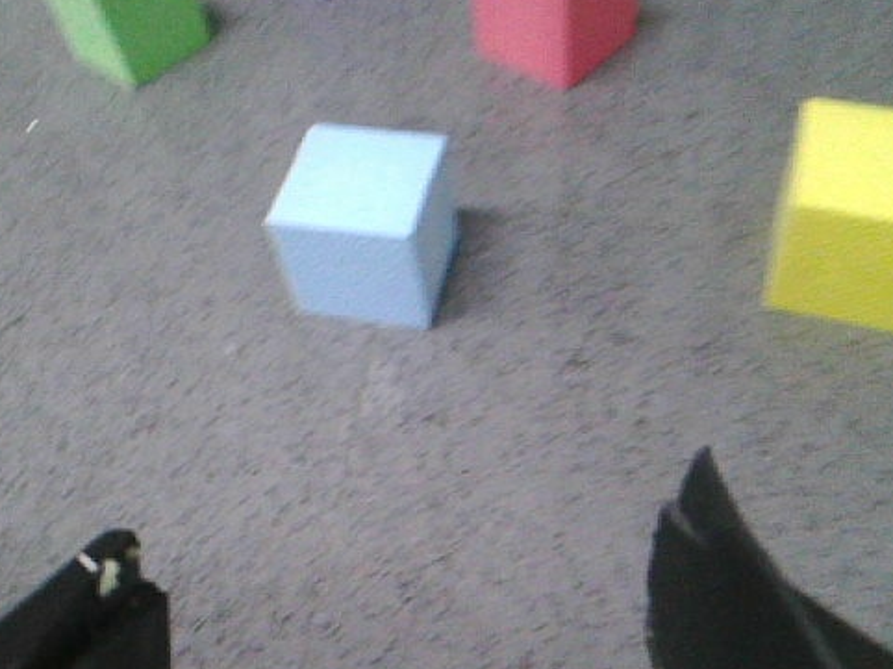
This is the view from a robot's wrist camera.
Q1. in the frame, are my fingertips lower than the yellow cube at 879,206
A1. Yes.

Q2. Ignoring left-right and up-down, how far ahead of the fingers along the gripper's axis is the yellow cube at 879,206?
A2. 21.8 cm along the approach axis.

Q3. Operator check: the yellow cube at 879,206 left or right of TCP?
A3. right

